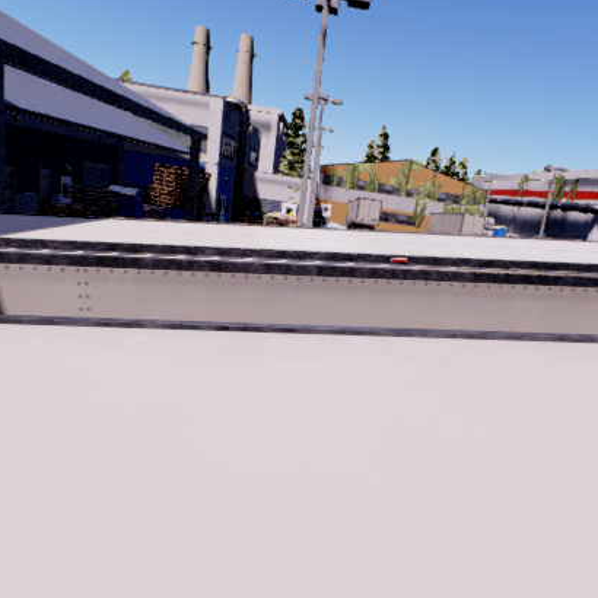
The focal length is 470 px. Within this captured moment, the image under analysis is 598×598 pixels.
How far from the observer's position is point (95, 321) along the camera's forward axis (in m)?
2.04

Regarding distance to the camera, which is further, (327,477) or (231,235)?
(231,235)

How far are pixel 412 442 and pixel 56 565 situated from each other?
77cm

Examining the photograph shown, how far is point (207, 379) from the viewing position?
153 cm

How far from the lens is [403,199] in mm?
65846

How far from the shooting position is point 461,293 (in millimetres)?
4318

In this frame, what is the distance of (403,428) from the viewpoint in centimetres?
123

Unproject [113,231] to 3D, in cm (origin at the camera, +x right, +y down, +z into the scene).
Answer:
(-206, -77, 549)

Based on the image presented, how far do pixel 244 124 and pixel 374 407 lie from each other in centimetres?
4585

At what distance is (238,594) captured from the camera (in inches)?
28.9

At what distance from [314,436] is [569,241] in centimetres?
695

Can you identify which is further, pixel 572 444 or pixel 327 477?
pixel 572 444

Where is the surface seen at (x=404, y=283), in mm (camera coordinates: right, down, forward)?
(1012, -147, 4320)

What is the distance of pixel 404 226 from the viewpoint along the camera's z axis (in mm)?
66943

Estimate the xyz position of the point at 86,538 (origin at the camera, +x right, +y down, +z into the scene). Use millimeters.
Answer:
(-364, 417, 856)

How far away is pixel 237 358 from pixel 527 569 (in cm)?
116

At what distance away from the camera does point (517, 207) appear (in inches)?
2744

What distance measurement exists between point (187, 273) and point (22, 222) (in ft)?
9.54

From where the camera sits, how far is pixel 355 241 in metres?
5.48

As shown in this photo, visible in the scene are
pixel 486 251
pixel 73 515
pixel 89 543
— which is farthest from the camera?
pixel 486 251

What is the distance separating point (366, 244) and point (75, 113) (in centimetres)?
2060

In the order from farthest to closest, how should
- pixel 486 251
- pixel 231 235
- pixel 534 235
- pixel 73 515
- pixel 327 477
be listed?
pixel 534 235 → pixel 231 235 → pixel 486 251 → pixel 327 477 → pixel 73 515

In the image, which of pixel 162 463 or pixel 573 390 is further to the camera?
pixel 573 390
